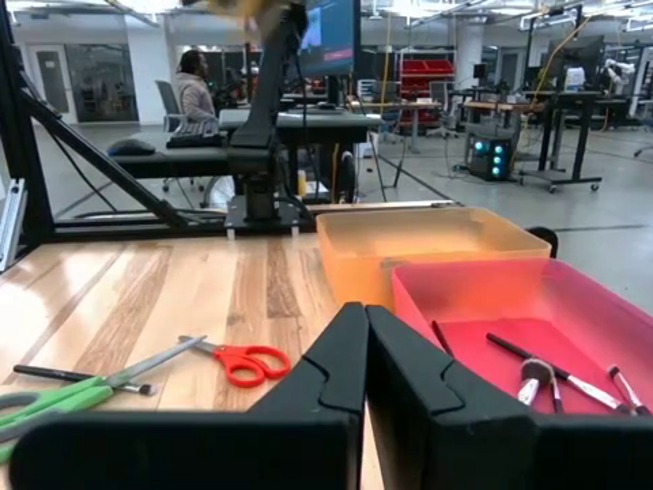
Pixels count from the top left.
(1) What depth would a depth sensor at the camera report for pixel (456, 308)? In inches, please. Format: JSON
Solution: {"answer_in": 18.7}
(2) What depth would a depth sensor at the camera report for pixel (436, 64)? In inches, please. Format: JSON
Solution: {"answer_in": 199.3}
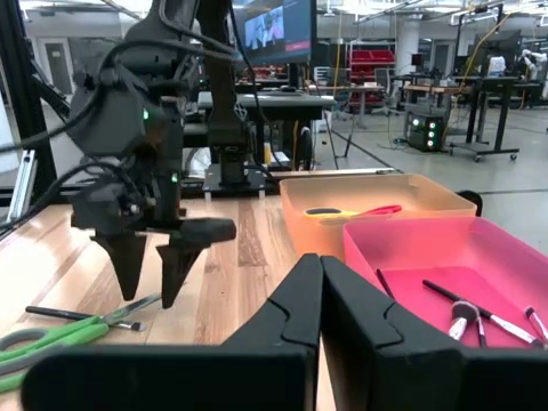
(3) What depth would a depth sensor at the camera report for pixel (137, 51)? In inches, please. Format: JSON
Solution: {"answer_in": 14.6}
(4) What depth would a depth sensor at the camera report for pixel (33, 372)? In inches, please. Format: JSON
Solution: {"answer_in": 1.4}
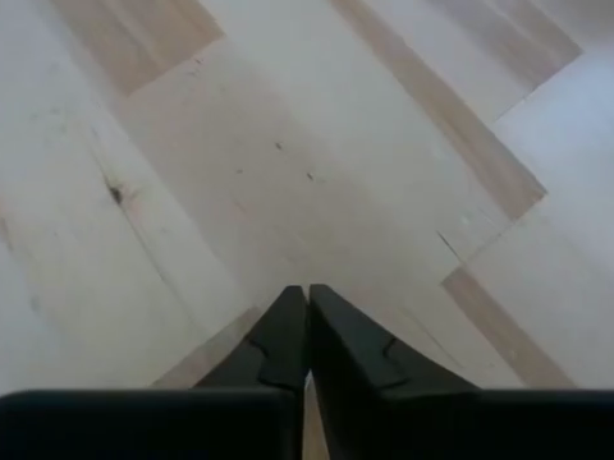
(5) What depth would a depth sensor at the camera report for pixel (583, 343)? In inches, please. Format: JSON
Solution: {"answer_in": 4.2}
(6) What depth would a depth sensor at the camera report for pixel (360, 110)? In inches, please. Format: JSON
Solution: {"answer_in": 4.6}
